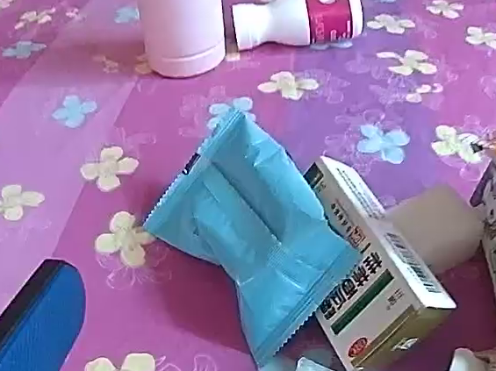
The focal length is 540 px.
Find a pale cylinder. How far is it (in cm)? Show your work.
Pixel: (434, 220)
Opposite edges: (417, 194), (463, 262)
Size in the image = sqrt((463 - 417)^2 + (262 - 194)^2) = 82 px
True size: about 4.4 cm
Distance from the camera = focal length * true size / size in the image = 540 * 4.4 / 82 = 29.0 cm
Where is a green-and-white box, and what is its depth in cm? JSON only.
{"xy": [382, 273], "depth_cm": 22.6}
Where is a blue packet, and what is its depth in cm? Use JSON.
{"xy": [259, 229], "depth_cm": 24.9}
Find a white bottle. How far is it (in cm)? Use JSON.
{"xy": [303, 18], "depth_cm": 44.5}
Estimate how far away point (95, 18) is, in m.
0.521
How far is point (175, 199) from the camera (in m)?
0.297
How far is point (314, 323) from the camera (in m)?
0.256
